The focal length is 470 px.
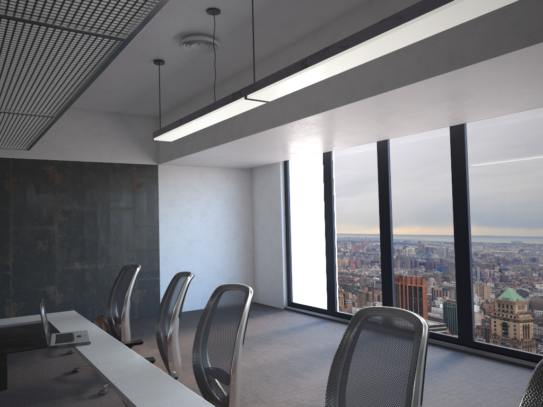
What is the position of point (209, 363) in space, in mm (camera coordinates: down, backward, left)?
(890, -2610, 343)

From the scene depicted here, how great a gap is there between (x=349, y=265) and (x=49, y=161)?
4751 millimetres

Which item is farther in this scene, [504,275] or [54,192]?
[54,192]

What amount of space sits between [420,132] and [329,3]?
2484 millimetres

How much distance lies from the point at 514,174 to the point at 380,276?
2.27 meters

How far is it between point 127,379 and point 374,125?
3.75 metres

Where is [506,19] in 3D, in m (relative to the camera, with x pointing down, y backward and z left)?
(-1.16, -2.95, -1.48)

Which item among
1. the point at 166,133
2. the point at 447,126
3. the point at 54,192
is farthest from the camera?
the point at 54,192

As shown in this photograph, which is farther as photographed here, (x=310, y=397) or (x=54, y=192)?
(x=54, y=192)

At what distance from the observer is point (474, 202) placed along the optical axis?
5.26 meters

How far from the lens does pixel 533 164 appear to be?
15.5 ft

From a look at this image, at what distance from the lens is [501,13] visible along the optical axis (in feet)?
9.77

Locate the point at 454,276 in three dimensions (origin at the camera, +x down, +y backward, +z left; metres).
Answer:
(0.86, -5.48, -2.13)

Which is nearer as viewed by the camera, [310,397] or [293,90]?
[293,90]

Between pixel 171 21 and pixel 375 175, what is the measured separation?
11.4 ft

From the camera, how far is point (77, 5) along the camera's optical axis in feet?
5.51

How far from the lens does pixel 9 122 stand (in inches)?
138

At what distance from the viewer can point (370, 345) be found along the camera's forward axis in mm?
1829

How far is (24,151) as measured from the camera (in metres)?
6.89

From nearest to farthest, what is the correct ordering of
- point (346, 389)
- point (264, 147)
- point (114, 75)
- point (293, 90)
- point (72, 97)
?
point (346, 389), point (72, 97), point (293, 90), point (114, 75), point (264, 147)

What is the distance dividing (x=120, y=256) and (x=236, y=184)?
98.8 inches

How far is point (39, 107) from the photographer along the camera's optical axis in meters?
3.09

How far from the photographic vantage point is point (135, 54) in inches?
199
